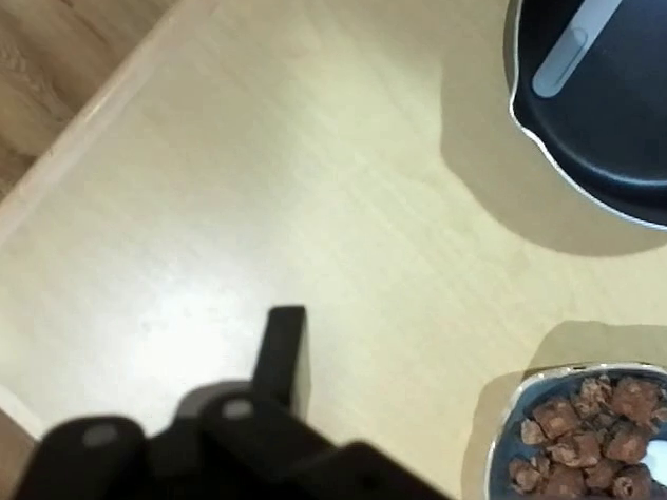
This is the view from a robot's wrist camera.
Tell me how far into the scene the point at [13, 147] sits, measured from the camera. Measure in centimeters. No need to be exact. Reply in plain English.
Seen from the camera, the point at [13, 147] lies at a depth of 140 centimetres.
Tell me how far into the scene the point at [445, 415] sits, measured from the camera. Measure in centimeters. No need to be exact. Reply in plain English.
Seen from the camera, the point at [445, 415] lies at a depth of 56 centimetres.
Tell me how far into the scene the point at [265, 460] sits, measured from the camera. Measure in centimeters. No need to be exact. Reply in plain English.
Seen from the camera, the point at [265, 460] lies at a depth of 10 centimetres.
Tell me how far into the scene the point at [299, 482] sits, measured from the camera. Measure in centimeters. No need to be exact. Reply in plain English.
Seen from the camera, the point at [299, 482] lies at a depth of 9 centimetres.
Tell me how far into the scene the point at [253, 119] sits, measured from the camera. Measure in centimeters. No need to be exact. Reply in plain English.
Seen from the camera, the point at [253, 119] lies at a depth of 52 centimetres.
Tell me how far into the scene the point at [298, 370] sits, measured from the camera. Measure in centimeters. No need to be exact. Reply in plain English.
Seen from the camera, the point at [298, 370] lies at a depth of 13 centimetres.
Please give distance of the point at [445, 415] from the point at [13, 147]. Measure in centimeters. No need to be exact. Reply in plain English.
From the point at [445, 415] to the point at [13, 147] it is 110 centimetres.
